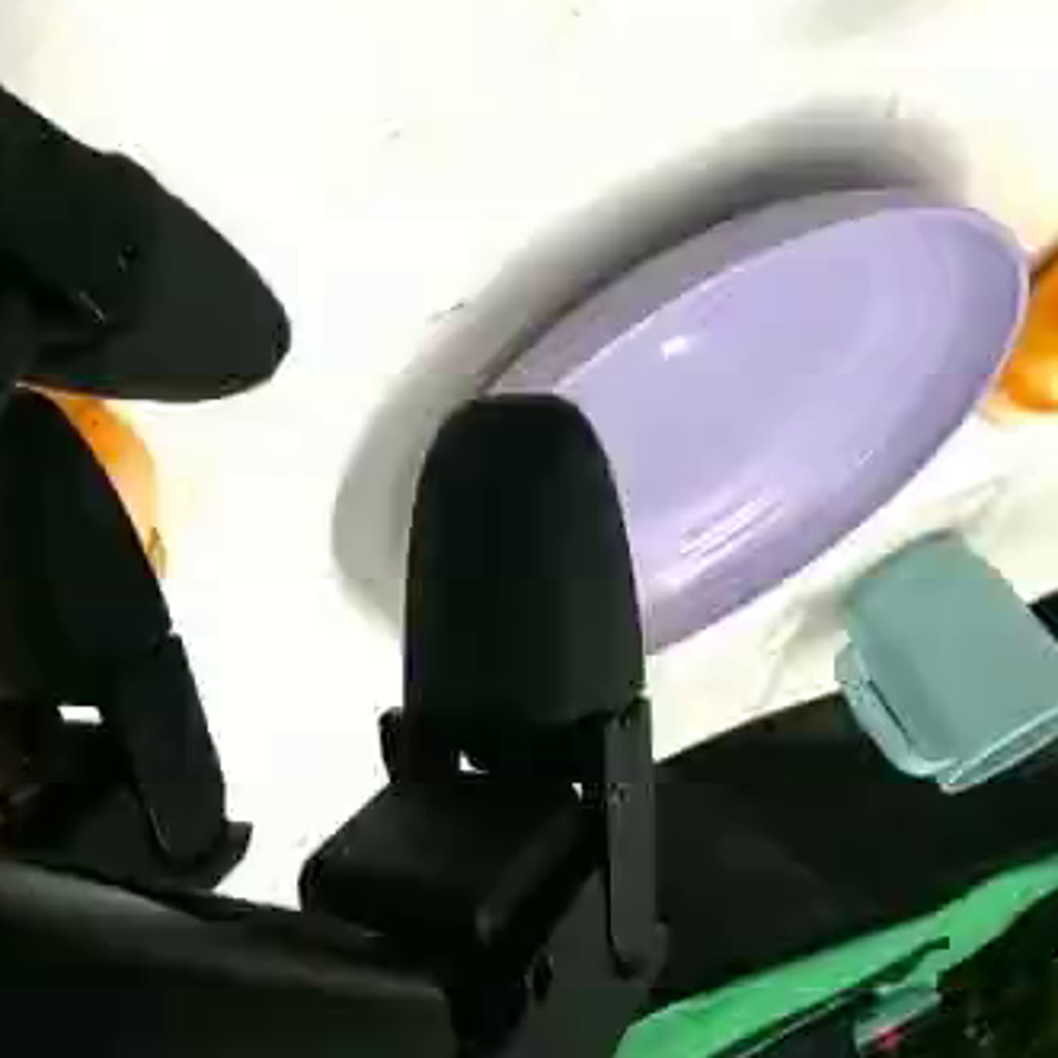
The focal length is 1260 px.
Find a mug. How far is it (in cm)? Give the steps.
Position in the image: (957, 679)
Opposite edges: (867, 573), (1023, 760)
Apparent size = √((1023 - 867)² + (760 - 573)²) = 244 px
Physical size ≈ 11.2 cm
Distance from the camera = focal length × physical size / apparent size = 1260 × 11.2 / 244 = 57.8 cm
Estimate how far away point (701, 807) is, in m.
0.99
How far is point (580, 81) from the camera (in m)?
0.23
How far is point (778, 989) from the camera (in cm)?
98.2
